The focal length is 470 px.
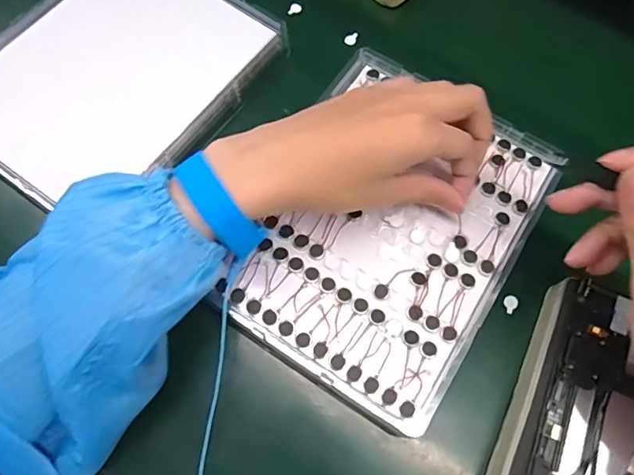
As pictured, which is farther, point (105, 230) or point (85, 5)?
point (85, 5)

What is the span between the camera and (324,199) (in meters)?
0.26

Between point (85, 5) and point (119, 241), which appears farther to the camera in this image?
point (85, 5)

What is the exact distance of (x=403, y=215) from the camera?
31.2cm

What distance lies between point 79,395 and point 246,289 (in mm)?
105

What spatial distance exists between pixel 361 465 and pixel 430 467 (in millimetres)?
42

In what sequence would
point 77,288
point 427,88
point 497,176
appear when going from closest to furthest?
point 77,288, point 427,88, point 497,176

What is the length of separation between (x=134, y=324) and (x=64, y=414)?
58mm

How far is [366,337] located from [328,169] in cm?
10.5

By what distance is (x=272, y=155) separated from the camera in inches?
9.80

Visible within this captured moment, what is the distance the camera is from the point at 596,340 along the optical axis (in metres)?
0.28

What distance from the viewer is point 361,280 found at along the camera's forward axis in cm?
29.8

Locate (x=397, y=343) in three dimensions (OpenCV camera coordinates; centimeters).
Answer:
(4.8, 6.4, 28.3)

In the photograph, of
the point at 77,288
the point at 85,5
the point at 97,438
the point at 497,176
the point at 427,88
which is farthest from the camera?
the point at 85,5

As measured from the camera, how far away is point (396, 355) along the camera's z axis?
28.2cm

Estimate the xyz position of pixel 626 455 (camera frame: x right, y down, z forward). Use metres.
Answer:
(0.174, 0.123, 0.262)

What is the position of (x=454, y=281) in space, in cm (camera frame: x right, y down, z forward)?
(8.7, 2.8, 29.8)

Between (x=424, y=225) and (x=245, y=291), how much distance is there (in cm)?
12.3

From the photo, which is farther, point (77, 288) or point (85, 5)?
point (85, 5)

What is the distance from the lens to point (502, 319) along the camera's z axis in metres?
0.32

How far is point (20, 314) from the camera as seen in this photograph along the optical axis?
0.777 feet

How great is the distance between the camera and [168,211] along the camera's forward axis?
24.2 cm

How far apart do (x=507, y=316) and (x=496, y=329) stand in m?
0.01
